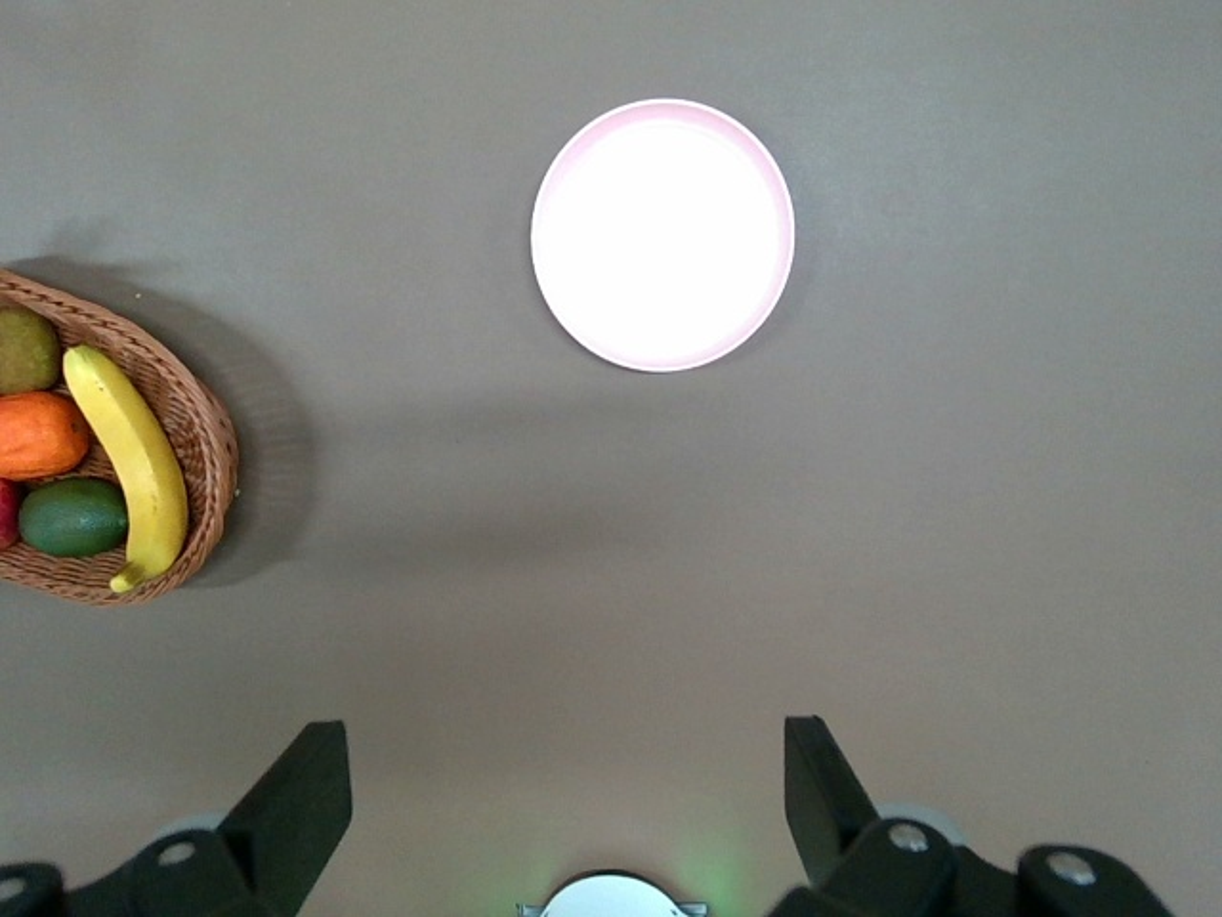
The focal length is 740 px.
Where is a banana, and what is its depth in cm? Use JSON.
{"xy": [130, 463], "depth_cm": 58.4}
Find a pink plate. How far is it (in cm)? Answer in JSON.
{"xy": [659, 232], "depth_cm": 56.4}
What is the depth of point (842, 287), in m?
0.575
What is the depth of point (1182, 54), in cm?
52.4
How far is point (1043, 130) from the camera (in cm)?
54.0
